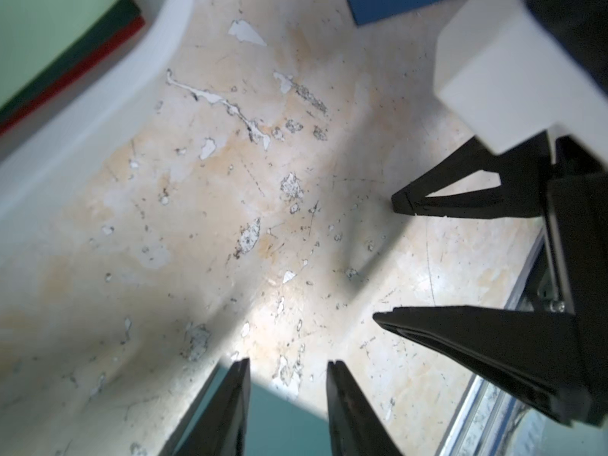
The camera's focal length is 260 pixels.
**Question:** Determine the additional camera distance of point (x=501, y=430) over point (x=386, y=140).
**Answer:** Point (x=501, y=430) is 2.5 in farther back.

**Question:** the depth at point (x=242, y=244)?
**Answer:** Close to 5.3 in.

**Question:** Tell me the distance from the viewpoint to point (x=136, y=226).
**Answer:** It's 4.4 in away.

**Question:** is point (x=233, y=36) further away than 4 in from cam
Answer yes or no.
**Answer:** yes

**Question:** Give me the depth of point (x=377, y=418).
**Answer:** That's 2.7 in.

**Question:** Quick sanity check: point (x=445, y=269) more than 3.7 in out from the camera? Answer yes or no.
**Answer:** yes

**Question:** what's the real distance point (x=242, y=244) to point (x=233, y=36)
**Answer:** Roughly 4.1 in.

